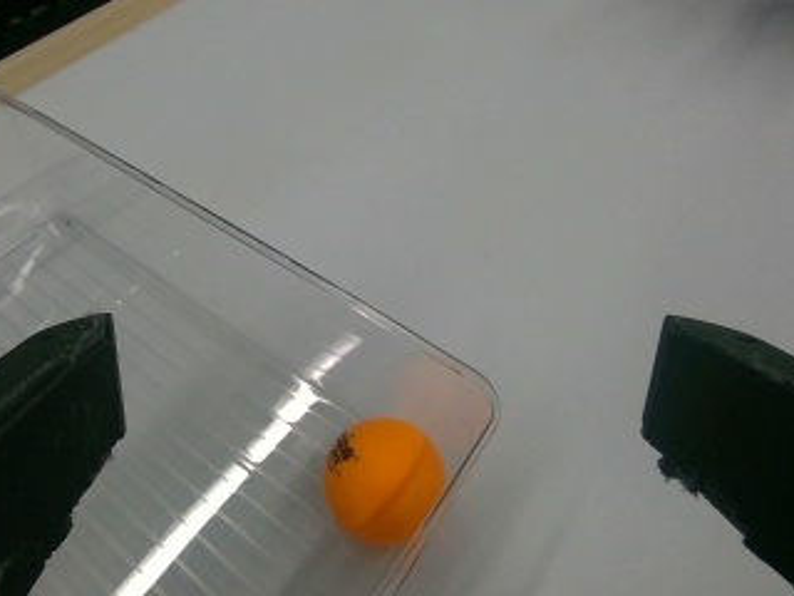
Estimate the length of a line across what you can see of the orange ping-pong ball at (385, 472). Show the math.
Physical size ~ 3.9 cm
Edges: (346, 532), (416, 427)
Apparent size = sqrt((416 - 346)**2 + (532 - 427)**2) = 126 px
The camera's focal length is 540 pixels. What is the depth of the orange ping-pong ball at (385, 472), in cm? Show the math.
Depth = focal length * physical size / apparent size = 540 * 3.9 / 126 = 16.7 cm
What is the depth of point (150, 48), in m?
0.426
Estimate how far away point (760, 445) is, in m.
0.070
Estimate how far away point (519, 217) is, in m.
0.287
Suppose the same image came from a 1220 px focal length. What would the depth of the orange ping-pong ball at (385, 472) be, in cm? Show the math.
Depth = focal length * physical size / apparent size = 1220 * 3.9 / 126 = 37.8 cm
